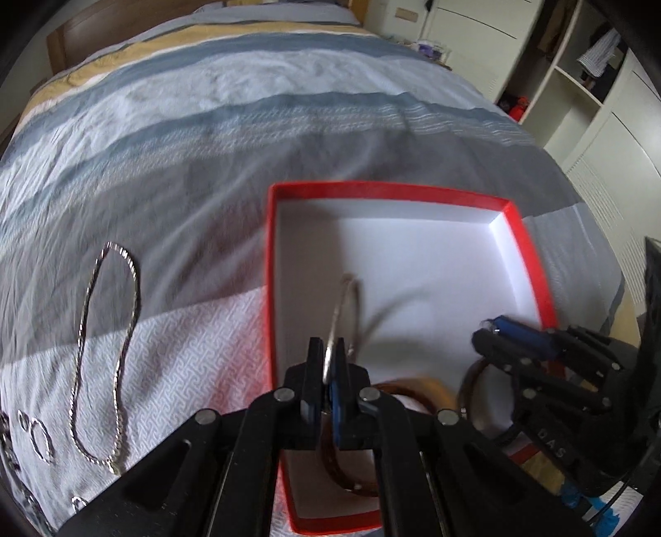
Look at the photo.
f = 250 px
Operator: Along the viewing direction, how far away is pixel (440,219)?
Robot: 19.5 centimeters
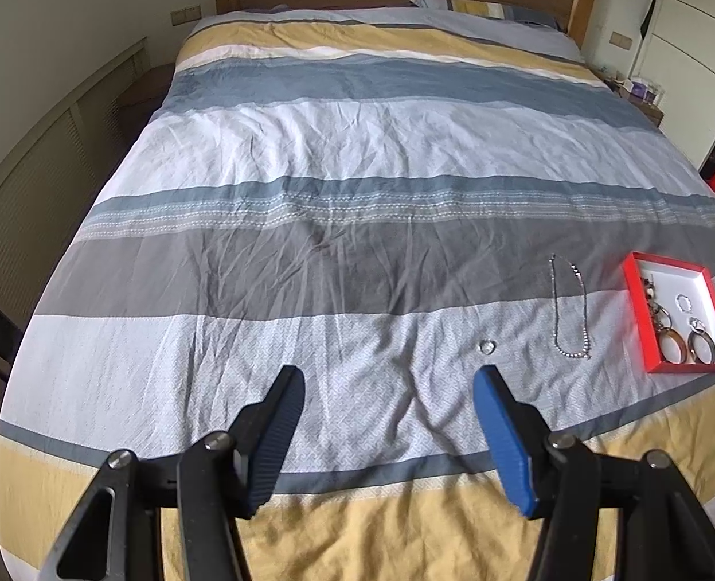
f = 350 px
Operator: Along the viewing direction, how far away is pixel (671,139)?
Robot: 120.1 centimeters
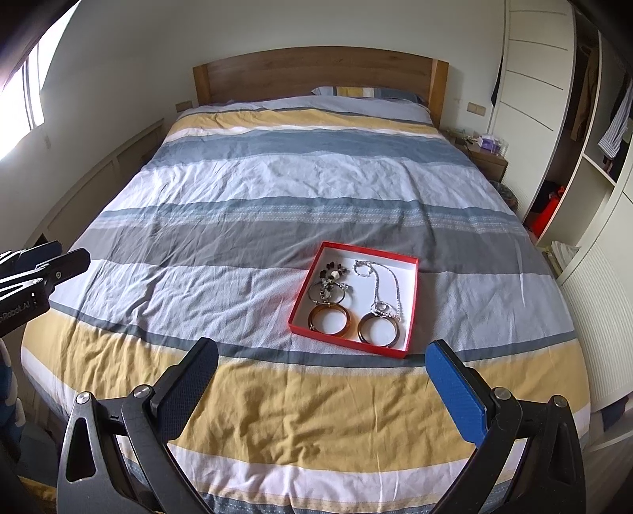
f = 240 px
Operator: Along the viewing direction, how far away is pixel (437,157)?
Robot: 89.1 centimeters
